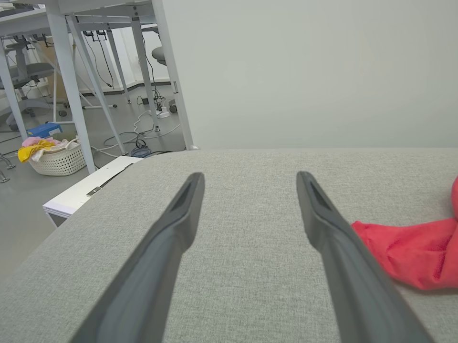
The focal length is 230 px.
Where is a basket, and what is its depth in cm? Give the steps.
Position in the image: (59, 163)
Opposite edges: (53, 151), (63, 175)
Span in pixels = √((63 - 53)² + (175 - 151)²) = 26 px
Real span ≈ 13.5 cm
Distance from the camera = focal length · real span / span in pixels = 230 · 13.5 / 26 = 119.4 cm
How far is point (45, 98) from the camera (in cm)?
234.3
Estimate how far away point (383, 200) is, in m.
0.287
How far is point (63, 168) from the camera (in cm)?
118.2
